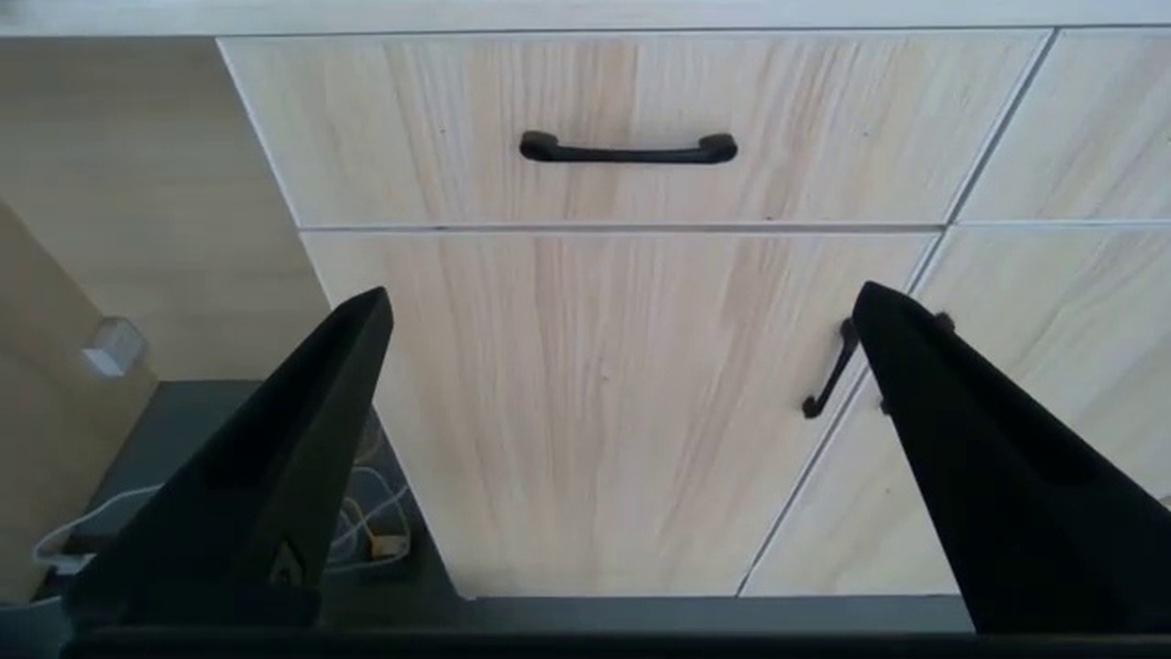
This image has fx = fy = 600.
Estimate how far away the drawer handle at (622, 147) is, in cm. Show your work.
Actual size ≈ 13.1 cm
Endpoints: (520, 146), (738, 150)
Apparent size = √((738 − 520)² + (150 − 146)²) = 218 px
Distance = focal length × actual size / apparent size = 600 × 13.1 / 218 = 36.1 cm
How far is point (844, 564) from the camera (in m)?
0.996
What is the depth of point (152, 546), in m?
0.064
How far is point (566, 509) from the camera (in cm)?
78.3
